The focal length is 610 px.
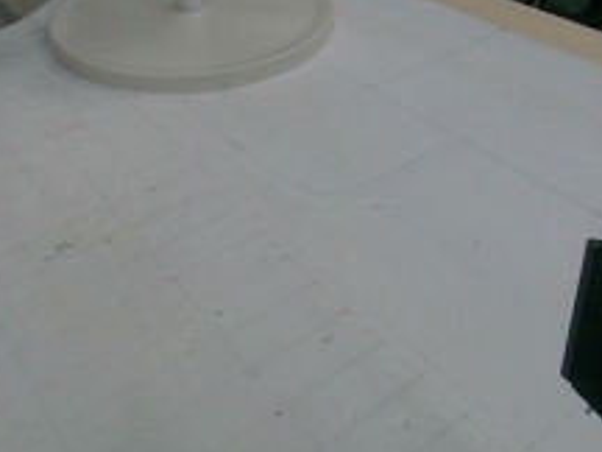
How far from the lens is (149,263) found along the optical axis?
0.263 meters

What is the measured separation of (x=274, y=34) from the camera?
0.411 meters

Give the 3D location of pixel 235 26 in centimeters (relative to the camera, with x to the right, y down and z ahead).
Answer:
(-4.6, -13.8, 42.0)

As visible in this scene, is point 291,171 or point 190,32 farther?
point 190,32

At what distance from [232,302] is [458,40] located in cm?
27.6

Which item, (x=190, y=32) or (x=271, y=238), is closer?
(x=271, y=238)

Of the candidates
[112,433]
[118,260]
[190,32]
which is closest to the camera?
[112,433]

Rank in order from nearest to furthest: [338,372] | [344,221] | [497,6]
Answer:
[338,372] < [344,221] < [497,6]

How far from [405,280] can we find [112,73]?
0.228 m

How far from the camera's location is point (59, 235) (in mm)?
274

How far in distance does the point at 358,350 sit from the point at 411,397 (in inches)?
1.02

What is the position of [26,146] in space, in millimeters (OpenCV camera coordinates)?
(-156, -45, 327)

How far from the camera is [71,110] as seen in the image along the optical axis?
14.02 inches

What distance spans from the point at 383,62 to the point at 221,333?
242mm

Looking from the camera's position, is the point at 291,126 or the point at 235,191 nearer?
the point at 235,191

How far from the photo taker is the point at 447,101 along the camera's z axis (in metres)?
0.372

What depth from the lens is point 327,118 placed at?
1.165 feet

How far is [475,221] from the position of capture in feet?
0.963

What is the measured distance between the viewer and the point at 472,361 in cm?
23.4

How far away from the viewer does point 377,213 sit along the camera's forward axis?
294 mm

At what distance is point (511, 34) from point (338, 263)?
0.260 m

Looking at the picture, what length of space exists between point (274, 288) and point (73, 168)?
0.137 meters

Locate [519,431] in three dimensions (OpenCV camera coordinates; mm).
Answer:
(72, 69, 214)
